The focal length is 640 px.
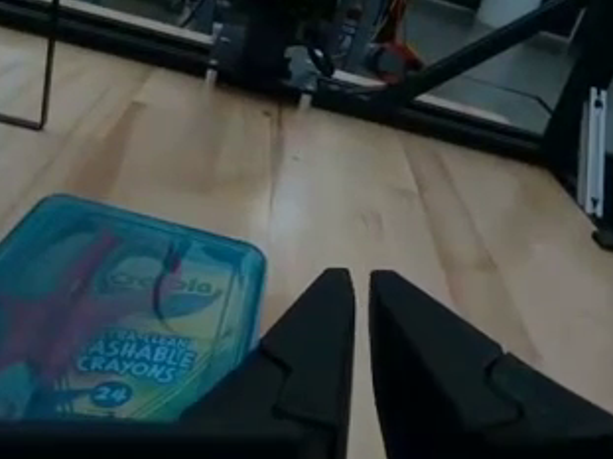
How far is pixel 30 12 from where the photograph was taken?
2.277 ft

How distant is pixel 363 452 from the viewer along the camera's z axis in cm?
30.6

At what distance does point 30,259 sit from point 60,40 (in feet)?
1.592

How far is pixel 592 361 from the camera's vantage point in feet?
1.414

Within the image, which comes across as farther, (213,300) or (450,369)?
(213,300)

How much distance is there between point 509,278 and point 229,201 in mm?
225

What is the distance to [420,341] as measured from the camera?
0.260 feet

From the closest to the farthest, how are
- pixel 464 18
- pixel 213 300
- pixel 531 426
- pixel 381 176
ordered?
pixel 531 426, pixel 213 300, pixel 381 176, pixel 464 18

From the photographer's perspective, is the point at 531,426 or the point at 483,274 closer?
the point at 531,426

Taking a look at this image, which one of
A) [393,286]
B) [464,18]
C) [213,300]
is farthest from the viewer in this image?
[464,18]

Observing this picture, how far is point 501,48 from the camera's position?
2.275ft

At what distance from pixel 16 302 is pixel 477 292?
317mm

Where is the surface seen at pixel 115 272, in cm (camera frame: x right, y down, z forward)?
(-8.8, 2.0, 29.6)

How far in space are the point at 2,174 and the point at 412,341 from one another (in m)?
0.410

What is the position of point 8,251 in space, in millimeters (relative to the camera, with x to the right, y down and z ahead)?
(-131, 9, 282)

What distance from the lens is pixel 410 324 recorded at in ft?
0.278

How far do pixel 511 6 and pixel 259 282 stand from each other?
5.279 metres

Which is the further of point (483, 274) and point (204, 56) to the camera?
point (204, 56)

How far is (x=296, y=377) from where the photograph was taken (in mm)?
69

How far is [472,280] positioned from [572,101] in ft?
1.209

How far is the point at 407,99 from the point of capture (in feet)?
2.392

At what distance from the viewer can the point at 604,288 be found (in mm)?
532

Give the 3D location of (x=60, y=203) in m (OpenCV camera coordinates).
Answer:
(-0.121, -0.013, 0.313)
